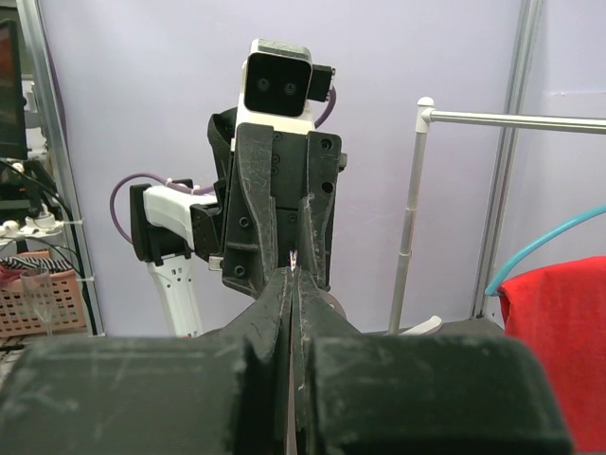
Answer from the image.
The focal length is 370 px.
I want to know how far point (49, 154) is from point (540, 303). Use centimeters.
Best guess: 86.1cm.
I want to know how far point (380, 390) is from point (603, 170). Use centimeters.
Best guess: 91.4cm.
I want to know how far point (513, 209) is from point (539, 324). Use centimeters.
Best guess: 58.6cm.
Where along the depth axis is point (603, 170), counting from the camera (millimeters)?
Depth: 717mm.
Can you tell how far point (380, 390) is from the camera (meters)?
Roughly 0.032m from the viewpoint.
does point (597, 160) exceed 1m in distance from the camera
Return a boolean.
False
